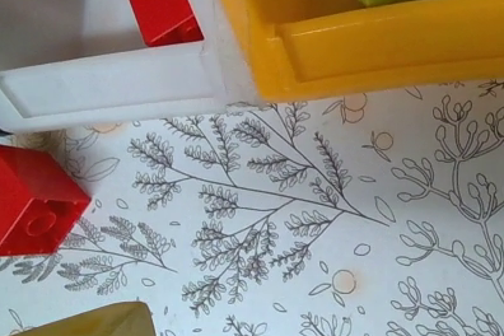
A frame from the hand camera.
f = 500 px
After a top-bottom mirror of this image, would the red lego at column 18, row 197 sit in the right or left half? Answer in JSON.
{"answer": "left"}

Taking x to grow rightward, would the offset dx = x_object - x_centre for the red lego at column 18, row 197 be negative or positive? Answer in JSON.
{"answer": "negative"}

